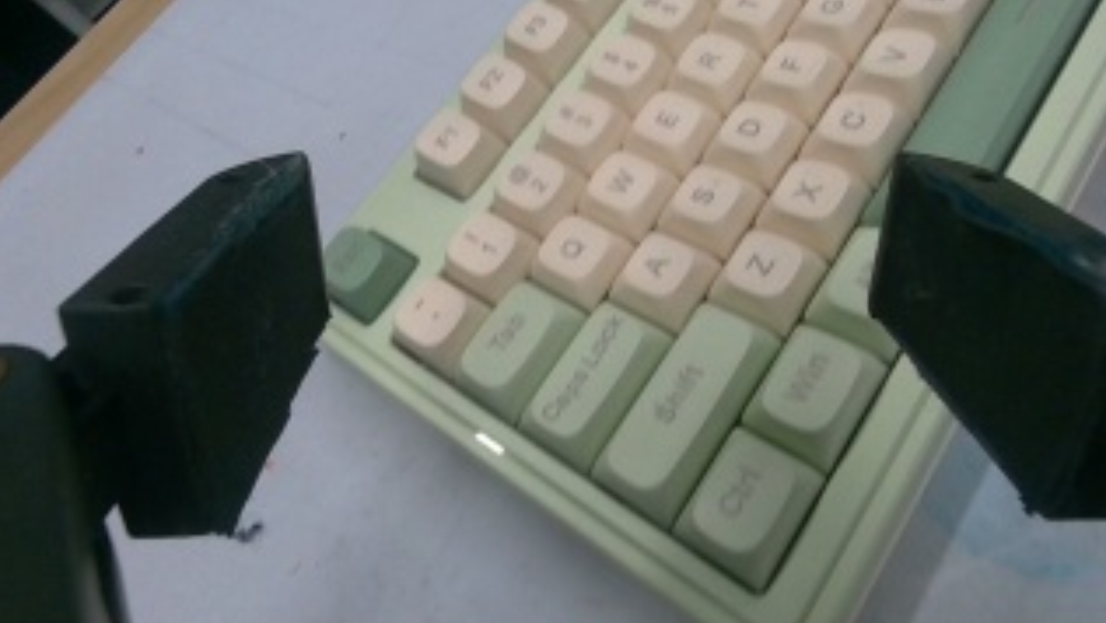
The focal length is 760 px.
Prompt: Zoomed in at the top of this image and scrolling down, which of the Ctrl key at <757, 488> or the green spacebar comes into view first?
Response: the green spacebar

Prompt: Imagine showing someone this image flipped left-to-right; which object would they see farther left, the Ctrl key at <757, 488> or the green spacebar?
Response: the green spacebar

Prompt: If I tell someone standing where the camera is to look right of the green spacebar to find the Ctrl key at <757, 488>, is that correct advice?
Response: no

